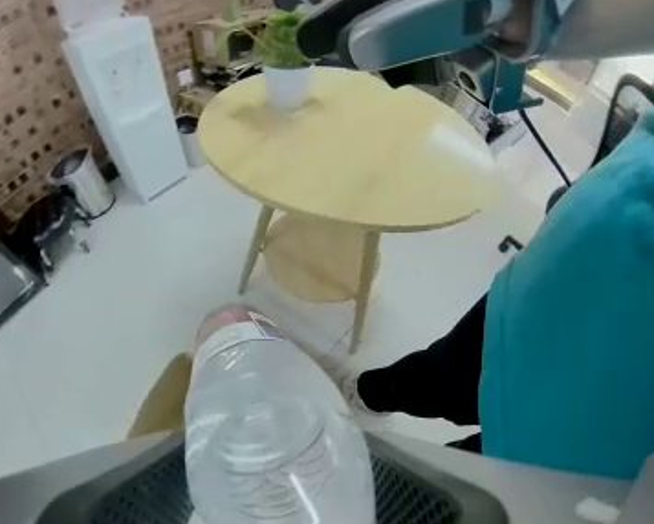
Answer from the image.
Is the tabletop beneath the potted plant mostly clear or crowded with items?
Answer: The tabletop is mostly clear.
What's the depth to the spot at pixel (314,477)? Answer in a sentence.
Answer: That's 6.0 centimeters.
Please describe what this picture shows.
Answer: The picture shows a clear plastic bottle in the foreground, a round wooden table with a potted plant on it, and a person in a teal top and black trousers standing on a pale floor.
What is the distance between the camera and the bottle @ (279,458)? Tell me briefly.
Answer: Somewhere near 6.0 centimeters.
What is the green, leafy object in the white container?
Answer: It is a potted plant.
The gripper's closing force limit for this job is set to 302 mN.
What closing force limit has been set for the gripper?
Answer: The closing force limit is set to 302 mN.
